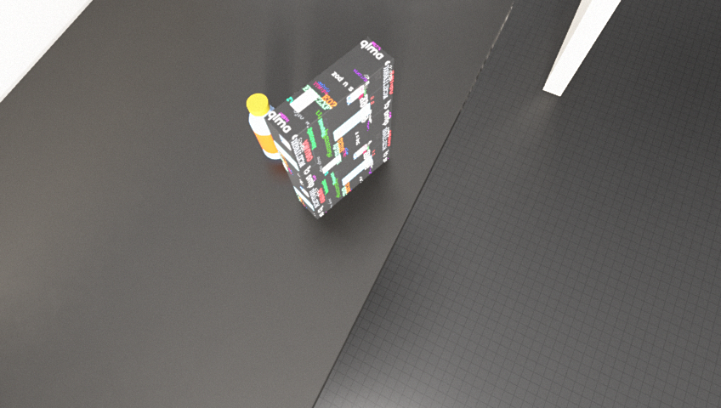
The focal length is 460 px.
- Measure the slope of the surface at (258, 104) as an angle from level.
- Approx. 0 deg.
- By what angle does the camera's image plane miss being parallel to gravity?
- Approx. 69 deg.
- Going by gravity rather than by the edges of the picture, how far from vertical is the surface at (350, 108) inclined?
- Approx. 0 deg.
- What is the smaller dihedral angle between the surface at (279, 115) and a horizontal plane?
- Approx. 0 deg.
